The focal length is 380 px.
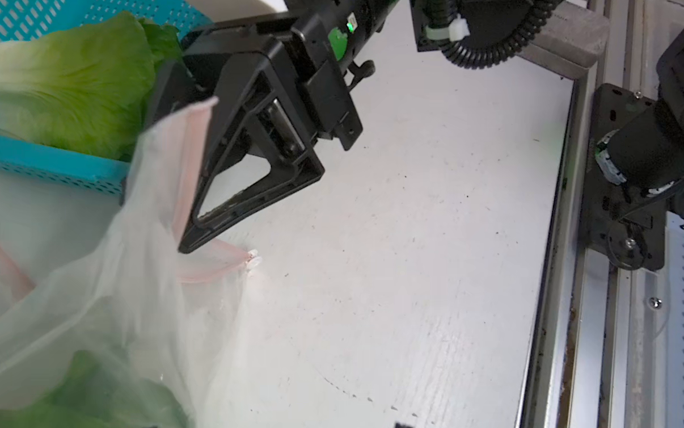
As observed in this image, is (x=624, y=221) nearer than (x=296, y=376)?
No

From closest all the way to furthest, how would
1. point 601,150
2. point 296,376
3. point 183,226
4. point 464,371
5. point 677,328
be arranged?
point 183,226, point 296,376, point 464,371, point 677,328, point 601,150

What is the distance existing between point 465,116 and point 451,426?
0.946 feet

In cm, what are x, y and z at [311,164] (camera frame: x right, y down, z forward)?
(-1.6, -2.2, 18.3)

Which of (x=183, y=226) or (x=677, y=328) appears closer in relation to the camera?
(x=183, y=226)

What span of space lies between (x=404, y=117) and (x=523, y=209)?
14.3 centimetres

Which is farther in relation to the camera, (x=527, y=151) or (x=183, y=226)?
(x=527, y=151)

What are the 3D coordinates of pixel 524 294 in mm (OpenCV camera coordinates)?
(155, 67, 363)

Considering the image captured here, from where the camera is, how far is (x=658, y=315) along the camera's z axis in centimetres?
37.7

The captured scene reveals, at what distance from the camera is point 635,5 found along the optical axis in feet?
1.905

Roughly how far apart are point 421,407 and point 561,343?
5.36 inches

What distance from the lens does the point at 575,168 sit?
17.16 inches

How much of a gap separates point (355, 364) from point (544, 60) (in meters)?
0.397

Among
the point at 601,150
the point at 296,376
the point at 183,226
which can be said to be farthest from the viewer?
the point at 601,150

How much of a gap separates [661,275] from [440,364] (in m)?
0.228

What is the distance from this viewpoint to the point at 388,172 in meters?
0.389

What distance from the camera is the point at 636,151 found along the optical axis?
39.9 cm

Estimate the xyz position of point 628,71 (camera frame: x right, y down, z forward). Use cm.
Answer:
(32.6, -15.4, 51.6)

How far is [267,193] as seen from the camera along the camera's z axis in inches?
6.88

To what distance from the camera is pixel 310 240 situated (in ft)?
1.118

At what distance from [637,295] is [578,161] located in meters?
0.132

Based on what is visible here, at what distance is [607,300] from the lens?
0.382 meters

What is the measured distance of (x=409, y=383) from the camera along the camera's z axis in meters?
0.307
